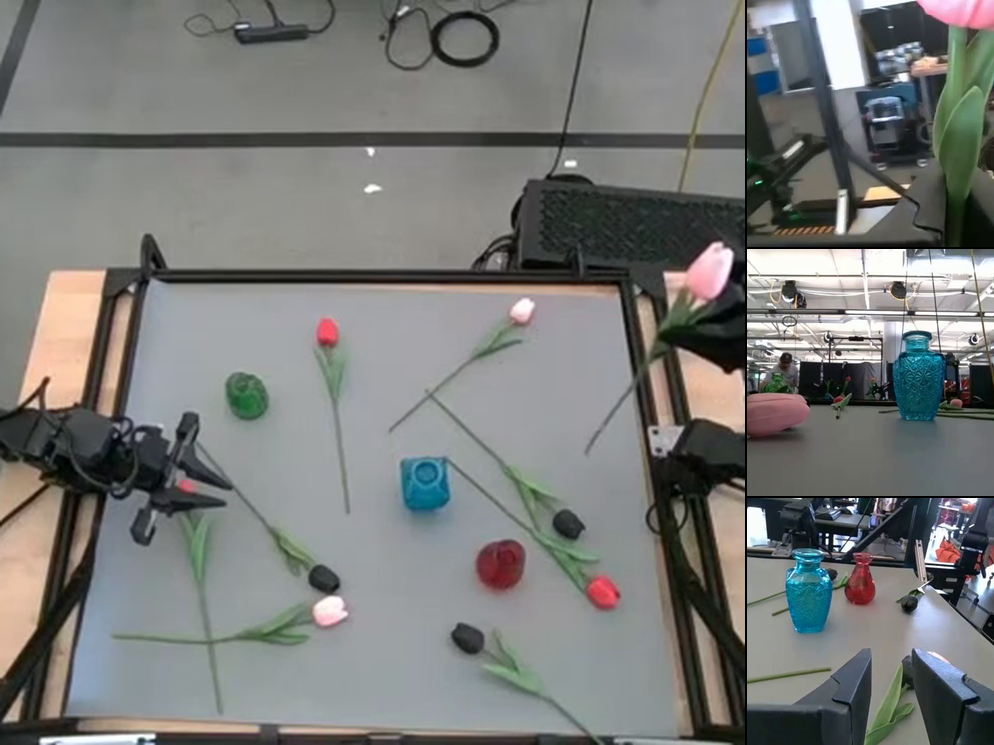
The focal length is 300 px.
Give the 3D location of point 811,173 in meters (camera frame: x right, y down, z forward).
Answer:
(-0.621, 0.549, 3.482)

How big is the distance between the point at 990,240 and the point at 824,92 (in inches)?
31.86

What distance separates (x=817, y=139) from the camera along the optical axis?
1.168m

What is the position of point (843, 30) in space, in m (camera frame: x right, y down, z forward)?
(-0.415, -1.527, 5.059)

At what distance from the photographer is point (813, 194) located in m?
2.985

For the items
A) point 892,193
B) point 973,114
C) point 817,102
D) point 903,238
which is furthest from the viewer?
point 892,193

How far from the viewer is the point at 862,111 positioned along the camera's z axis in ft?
9.988

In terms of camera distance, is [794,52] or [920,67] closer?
[920,67]

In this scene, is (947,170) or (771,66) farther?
(771,66)

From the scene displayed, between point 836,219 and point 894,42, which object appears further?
point 894,42

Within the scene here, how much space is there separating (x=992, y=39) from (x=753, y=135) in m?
3.295

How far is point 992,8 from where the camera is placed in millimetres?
71

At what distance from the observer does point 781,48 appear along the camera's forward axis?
479.7cm

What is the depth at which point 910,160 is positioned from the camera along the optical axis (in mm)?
3098

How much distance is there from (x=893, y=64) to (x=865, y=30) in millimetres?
2088

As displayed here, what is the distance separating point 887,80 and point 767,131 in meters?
1.401

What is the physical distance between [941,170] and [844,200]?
864mm

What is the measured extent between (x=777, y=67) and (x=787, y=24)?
654 mm

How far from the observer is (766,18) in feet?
15.479

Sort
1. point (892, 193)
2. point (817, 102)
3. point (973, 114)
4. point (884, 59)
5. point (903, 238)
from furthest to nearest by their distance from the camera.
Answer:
point (884, 59) > point (892, 193) > point (817, 102) > point (973, 114) > point (903, 238)

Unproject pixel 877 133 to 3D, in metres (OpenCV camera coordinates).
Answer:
(0.086, 0.102, 3.186)

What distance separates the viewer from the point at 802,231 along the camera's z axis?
3.214ft

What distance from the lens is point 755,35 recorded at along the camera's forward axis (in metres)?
4.499
